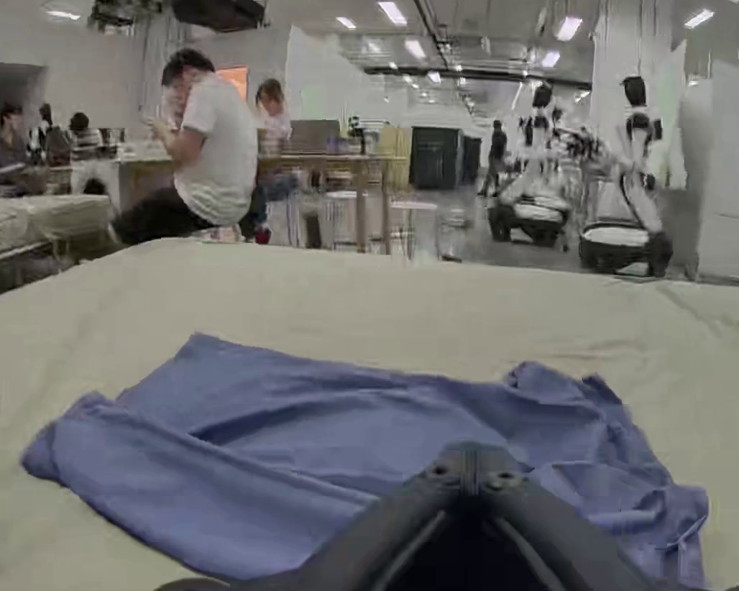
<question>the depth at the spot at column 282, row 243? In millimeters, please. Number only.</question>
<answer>3182</answer>
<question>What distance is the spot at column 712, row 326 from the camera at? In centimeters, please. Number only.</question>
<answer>61.9</answer>
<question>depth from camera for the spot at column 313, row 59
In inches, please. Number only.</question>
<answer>275.8</answer>
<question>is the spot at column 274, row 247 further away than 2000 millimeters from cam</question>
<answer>No</answer>
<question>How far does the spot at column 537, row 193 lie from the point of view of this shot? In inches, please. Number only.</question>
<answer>149.9</answer>
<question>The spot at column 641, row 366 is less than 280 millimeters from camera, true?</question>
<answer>No</answer>
